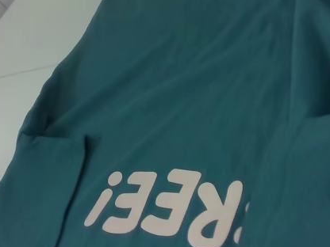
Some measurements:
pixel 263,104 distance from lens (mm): 360
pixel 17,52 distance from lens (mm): 764
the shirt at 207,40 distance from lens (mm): 458
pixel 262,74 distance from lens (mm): 382
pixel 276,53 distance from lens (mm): 389
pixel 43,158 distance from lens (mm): 468
